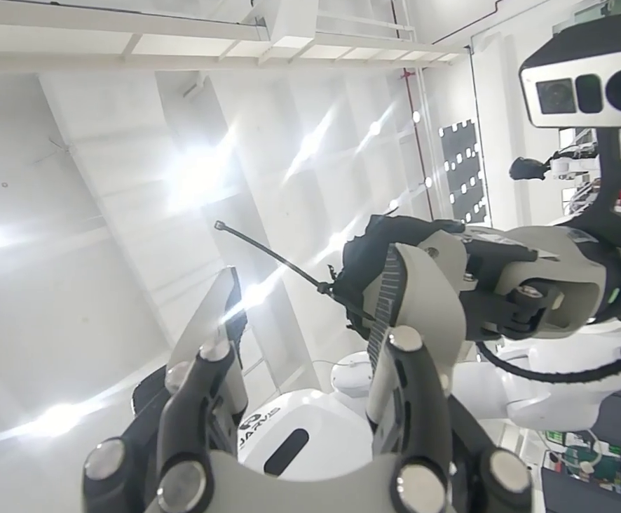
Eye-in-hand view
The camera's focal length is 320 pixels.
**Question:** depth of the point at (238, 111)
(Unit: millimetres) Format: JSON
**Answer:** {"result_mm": 3566}

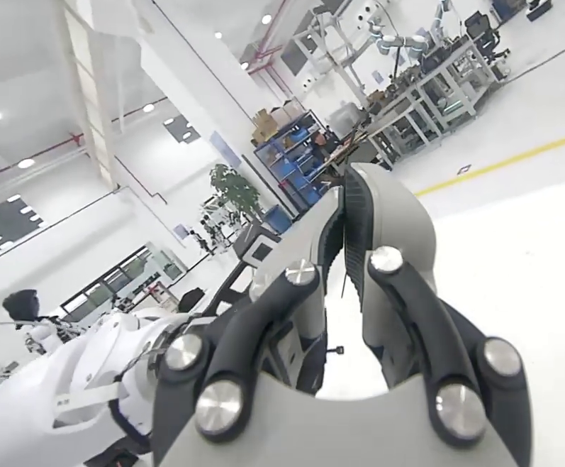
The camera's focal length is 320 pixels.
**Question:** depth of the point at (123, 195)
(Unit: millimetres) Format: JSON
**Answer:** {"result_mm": 7615}

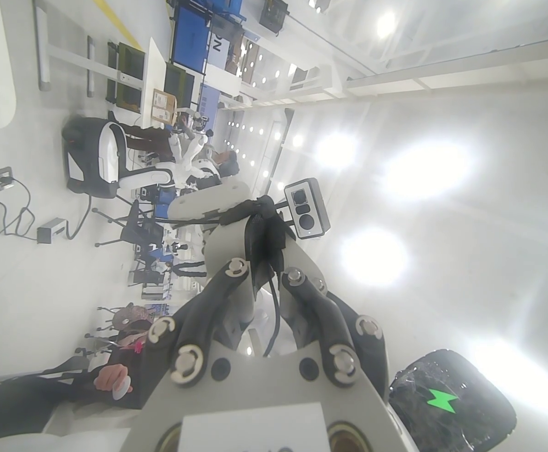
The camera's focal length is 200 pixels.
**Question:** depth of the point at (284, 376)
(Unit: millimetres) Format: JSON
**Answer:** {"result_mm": 62}

